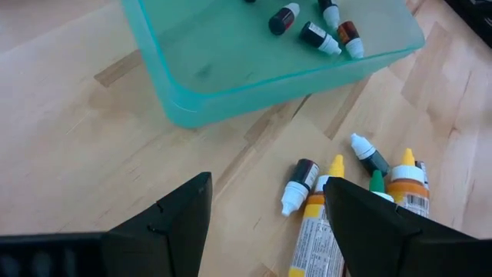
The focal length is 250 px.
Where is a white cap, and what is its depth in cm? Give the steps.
Pixel: (363, 147)
Endpoints: (353, 133), (368, 156)
Apparent size = √((368 - 353)² + (156 - 133)²) = 27 px
Physical size ≈ 2.6 cm
Depth = focal length × physical size / apparent size = 250 × 2.6 / 27 = 24.1 cm
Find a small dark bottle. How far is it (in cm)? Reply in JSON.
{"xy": [280, 21], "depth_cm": 24.4}
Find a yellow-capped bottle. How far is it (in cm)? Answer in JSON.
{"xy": [318, 258], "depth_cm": 16.6}
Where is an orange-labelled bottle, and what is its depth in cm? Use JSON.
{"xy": [407, 189], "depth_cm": 22.1}
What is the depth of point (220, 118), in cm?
20.0
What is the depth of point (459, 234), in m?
0.062
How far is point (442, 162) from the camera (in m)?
0.296
